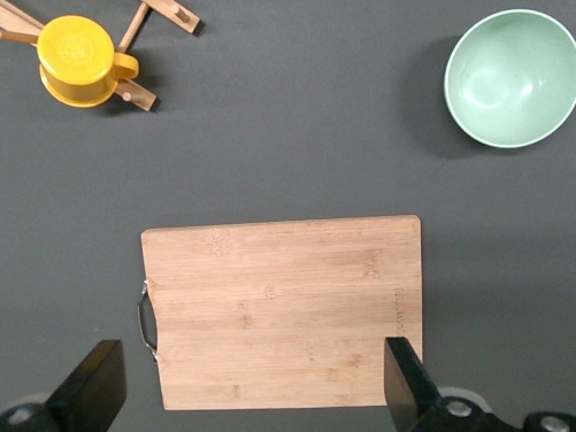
camera distance difference the spot at x=246, y=352 vs the spot at x=476, y=41 (cm) ... 10.0
camera distance difference the spot at x=512, y=133 vs the spot at x=402, y=360 (cm) ... 33.9
camera-to-spot at x=278, y=211 distance (cm) ... 53.2
d(the spot at x=476, y=41, the spot at x=512, y=133) (cm) ... 10.4
the spot at x=425, y=28 depth (from camera) (cm) ... 48.3
depth reading for the spot at x=20, y=205 (cm) ... 54.7
